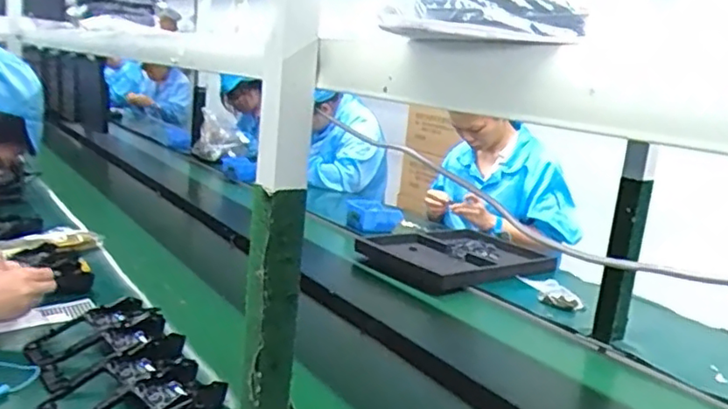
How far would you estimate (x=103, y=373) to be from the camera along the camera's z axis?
2.607 ft

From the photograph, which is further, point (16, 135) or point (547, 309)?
point (547, 309)

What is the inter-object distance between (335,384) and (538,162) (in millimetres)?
970

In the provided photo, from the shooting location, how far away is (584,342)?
3.622 feet

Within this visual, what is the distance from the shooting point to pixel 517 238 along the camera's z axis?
1.738m

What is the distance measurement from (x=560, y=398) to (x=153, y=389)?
0.731 meters

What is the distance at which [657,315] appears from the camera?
4.057ft

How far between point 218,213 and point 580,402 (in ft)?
5.178

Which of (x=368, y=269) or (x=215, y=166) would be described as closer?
(x=368, y=269)

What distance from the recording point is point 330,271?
5.134 feet

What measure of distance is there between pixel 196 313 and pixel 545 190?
1035mm

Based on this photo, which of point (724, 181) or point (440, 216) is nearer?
point (724, 181)

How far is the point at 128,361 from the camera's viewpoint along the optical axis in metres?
0.813

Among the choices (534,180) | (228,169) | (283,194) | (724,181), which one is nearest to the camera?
(283,194)

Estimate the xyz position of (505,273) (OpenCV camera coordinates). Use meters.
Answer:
(0.324, 0.160, 1.407)

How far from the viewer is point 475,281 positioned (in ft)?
4.479

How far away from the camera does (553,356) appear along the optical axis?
3.679 ft

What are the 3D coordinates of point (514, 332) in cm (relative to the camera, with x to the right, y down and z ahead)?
(28.9, 24.7, 118.1)

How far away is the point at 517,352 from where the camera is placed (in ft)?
3.796

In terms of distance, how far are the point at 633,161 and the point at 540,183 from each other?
27.60 inches

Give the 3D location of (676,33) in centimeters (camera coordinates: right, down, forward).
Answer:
(52.1, -28.5, 102.1)

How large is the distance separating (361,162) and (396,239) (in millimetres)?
698

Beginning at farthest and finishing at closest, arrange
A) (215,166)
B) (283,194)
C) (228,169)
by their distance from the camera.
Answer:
(215,166), (228,169), (283,194)
